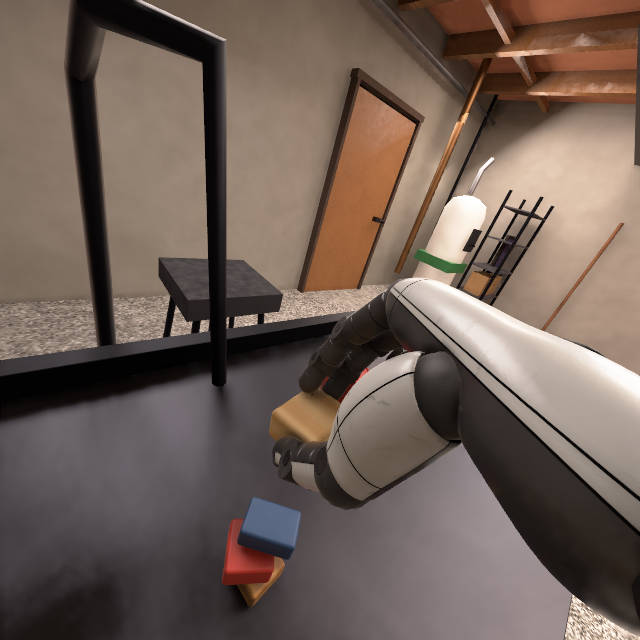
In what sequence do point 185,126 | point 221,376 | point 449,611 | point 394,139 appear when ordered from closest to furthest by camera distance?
1. point 449,611
2. point 221,376
3. point 185,126
4. point 394,139

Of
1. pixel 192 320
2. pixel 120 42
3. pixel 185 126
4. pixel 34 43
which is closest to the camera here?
pixel 192 320

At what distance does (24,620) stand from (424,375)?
16.73 inches

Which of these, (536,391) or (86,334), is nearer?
(536,391)

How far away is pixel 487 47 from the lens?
9.114 feet

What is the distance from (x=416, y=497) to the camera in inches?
18.13

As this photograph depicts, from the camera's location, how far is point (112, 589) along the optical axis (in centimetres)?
28.1

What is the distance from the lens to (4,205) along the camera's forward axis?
169.6 cm

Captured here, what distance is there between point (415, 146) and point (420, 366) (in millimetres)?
4359

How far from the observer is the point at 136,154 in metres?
1.951

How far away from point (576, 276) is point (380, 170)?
305.5 centimetres

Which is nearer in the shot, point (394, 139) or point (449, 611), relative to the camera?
point (449, 611)

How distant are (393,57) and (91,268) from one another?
11.775ft

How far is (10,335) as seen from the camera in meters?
1.706

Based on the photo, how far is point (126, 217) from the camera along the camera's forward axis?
2.103 meters

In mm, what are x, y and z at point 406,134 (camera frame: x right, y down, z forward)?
(1032, -2214, 3285)

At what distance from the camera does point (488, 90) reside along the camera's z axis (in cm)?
355.7

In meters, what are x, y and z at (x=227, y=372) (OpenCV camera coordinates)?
(-0.199, 0.113, 0.593)

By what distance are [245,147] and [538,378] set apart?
2822 millimetres

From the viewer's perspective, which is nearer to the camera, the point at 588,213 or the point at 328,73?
the point at 328,73

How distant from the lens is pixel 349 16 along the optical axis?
91.88 inches

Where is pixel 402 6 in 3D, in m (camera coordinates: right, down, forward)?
(0.748, -2.843, 2.496)

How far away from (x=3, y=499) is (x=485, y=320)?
0.520 m
